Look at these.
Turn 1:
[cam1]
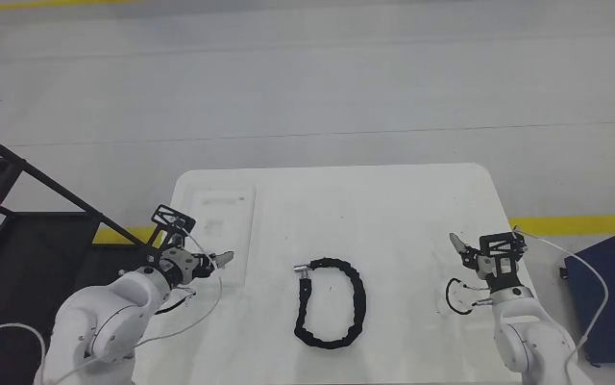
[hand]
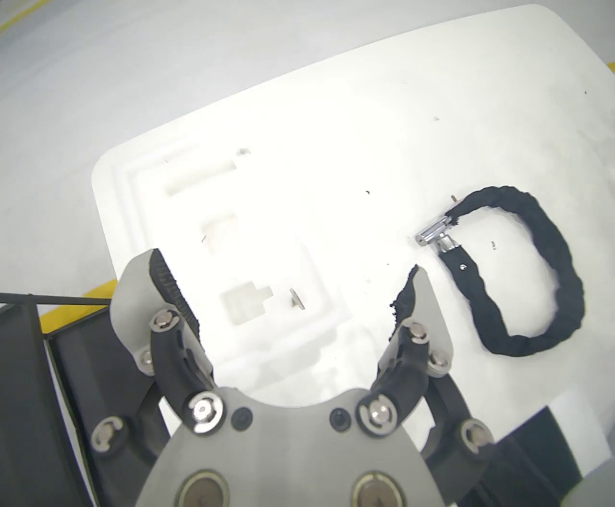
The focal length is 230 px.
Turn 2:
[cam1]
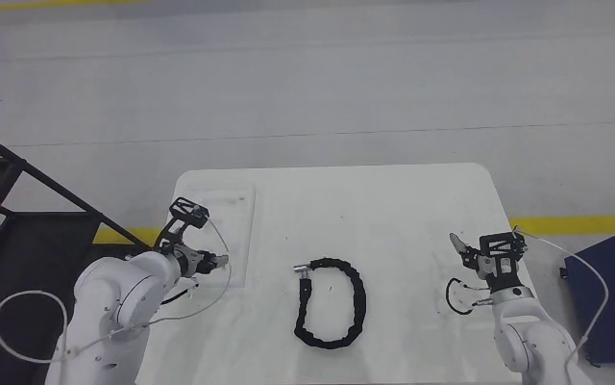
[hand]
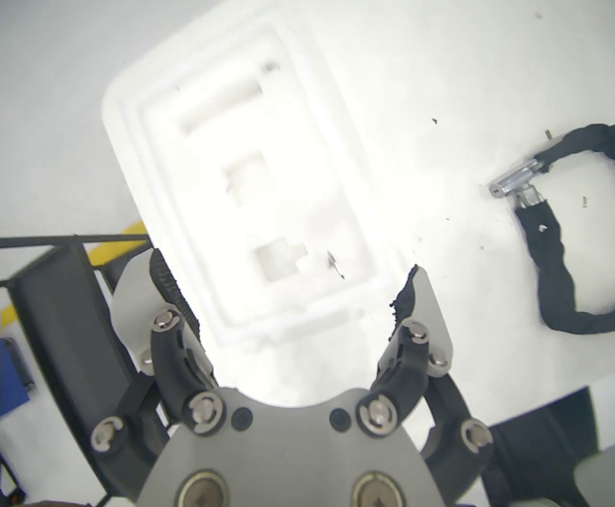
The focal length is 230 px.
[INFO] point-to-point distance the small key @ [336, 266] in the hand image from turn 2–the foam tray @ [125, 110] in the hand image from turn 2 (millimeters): 291
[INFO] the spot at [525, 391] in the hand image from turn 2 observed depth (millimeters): 242
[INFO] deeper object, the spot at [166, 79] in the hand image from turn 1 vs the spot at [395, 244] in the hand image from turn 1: spot at [166, 79] in the hand image from turn 1
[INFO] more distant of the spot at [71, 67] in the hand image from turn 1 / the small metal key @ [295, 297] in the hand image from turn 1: spot at [71, 67] in the hand image from turn 1
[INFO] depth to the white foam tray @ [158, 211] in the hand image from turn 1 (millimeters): 284
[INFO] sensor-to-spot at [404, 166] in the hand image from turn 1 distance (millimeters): 326
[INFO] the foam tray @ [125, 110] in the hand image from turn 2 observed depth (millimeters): 244
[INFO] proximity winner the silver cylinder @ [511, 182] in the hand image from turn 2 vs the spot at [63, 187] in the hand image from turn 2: silver cylinder @ [511, 182] in the hand image from turn 2
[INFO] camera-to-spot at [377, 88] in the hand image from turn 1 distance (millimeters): 356
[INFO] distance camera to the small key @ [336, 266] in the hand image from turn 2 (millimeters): 234
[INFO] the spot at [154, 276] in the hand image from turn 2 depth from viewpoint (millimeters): 100
